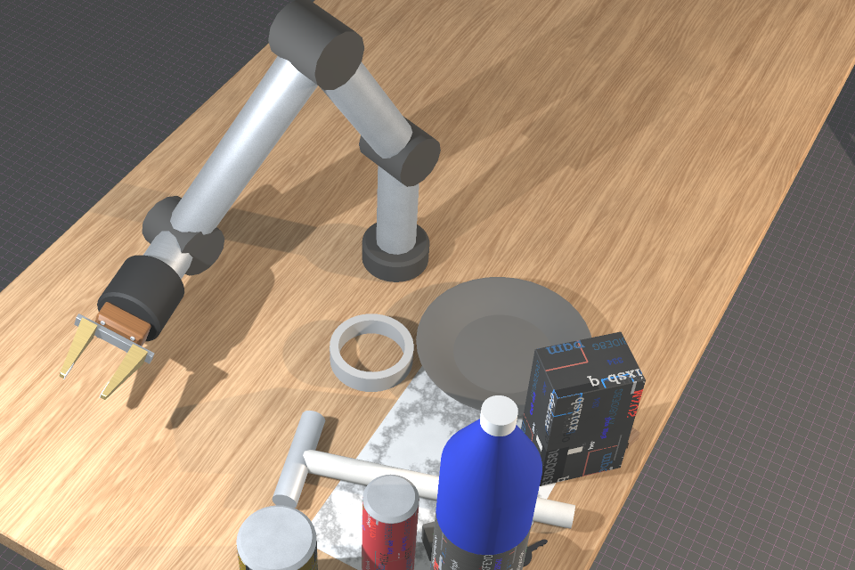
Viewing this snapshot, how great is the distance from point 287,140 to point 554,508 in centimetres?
66.4

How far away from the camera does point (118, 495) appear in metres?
1.31

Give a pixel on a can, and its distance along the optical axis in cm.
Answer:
[389,524], 115.1 cm

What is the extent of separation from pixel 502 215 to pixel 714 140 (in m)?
0.34

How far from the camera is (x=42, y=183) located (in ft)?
9.02

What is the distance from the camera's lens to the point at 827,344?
8.352ft

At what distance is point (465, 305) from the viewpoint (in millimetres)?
1487

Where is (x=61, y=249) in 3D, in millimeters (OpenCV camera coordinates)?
(-449, -43, 1534)

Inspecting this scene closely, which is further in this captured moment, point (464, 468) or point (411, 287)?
point (411, 287)

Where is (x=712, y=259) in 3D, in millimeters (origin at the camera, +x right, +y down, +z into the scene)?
(360, -32, 1575)

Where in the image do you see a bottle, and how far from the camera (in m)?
(486,492), 1.042 m

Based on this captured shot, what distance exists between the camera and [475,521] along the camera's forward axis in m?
1.07

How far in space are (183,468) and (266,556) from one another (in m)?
0.23

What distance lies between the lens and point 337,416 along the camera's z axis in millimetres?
1387

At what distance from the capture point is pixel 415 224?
1.49 meters

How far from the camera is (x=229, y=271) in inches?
59.97

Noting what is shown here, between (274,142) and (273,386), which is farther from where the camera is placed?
(273,386)

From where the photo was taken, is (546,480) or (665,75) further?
(665,75)

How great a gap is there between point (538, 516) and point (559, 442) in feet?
0.27
